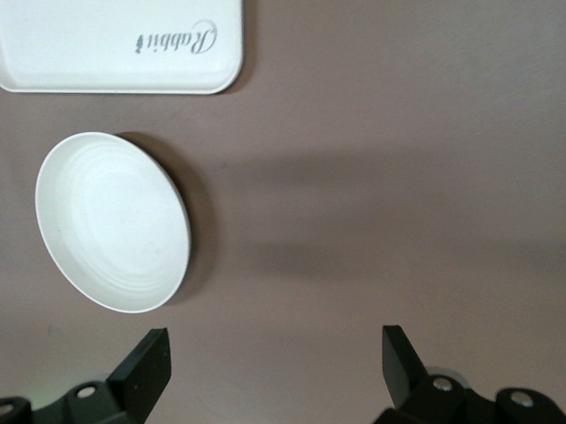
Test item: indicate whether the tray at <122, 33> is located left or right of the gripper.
left
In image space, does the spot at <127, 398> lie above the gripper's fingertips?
No
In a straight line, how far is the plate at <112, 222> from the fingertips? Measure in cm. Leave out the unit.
30.9
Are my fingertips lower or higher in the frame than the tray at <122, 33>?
Lower
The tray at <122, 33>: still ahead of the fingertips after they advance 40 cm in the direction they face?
No
